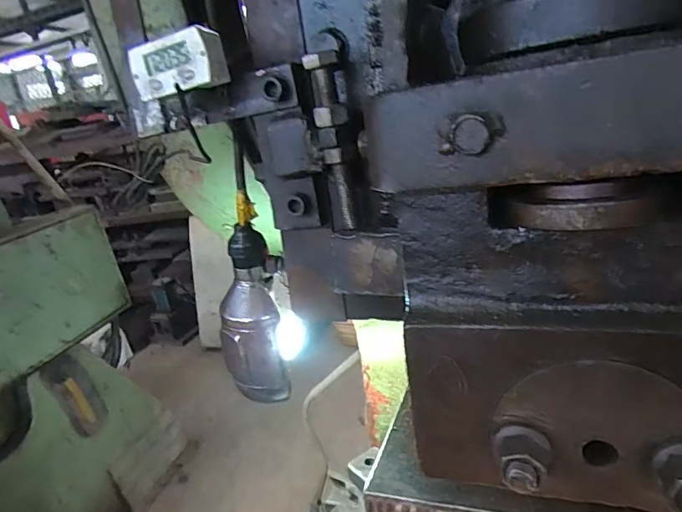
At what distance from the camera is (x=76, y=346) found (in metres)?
1.66

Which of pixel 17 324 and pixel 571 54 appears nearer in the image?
pixel 571 54

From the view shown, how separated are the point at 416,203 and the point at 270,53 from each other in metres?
0.19

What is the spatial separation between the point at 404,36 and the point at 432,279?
0.14m

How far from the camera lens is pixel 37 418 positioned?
153.8 centimetres

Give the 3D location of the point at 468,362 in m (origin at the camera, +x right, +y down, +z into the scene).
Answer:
(0.072, 0.060, 0.277)

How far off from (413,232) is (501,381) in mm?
97

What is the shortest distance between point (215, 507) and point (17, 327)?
95.9 cm

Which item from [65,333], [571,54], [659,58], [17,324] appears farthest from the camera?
[65,333]

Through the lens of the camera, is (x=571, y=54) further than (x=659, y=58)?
Yes

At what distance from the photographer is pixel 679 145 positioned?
21.5 cm

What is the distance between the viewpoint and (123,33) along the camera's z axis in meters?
0.42

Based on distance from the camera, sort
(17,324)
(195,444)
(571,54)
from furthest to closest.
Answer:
(195,444) → (17,324) → (571,54)

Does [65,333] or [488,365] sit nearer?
[488,365]

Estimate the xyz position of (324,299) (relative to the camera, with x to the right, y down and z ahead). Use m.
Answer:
(-0.083, 0.220, 2.499)

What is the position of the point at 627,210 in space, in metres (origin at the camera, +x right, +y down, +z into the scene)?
(0.138, -0.022, 0.236)

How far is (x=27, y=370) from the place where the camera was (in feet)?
4.73

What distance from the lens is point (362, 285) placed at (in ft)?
1.23

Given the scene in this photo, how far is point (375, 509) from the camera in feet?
1.11

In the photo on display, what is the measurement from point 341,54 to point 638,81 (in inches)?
8.15

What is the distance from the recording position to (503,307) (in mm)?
278

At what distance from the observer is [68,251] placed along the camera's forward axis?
153.8 cm
